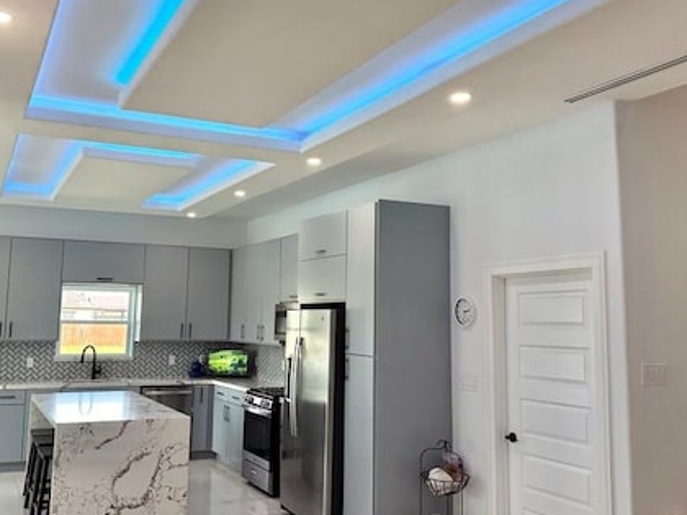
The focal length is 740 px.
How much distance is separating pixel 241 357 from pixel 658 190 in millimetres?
5539

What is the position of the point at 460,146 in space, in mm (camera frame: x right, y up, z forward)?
(817, 784, 5204)

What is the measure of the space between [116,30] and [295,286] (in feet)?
14.1

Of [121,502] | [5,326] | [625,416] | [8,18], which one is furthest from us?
[5,326]

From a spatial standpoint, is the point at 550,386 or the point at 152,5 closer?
the point at 152,5

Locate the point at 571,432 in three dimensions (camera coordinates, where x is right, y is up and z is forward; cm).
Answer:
(133, -102, 446)

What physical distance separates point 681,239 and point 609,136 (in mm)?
721

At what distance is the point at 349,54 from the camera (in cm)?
349

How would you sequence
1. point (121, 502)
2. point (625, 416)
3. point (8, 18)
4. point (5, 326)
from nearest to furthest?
point (8, 18) → point (625, 416) → point (121, 502) → point (5, 326)

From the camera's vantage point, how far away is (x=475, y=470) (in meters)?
5.09

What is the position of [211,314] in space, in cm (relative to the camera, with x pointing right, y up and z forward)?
(-158, -68, 877)

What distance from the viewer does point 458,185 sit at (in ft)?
17.6

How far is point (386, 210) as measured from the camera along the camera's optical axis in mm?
5270

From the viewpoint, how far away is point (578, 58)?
3.45m

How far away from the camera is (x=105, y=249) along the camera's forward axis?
8.23 m

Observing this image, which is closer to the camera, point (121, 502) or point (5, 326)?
point (121, 502)

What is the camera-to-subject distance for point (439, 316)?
5.40 meters

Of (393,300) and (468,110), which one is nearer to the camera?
(468,110)

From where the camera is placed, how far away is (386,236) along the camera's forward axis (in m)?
5.25

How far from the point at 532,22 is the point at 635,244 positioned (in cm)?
153

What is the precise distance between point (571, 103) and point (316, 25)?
1747 millimetres

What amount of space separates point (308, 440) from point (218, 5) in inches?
148

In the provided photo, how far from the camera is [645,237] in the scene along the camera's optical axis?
4166 millimetres
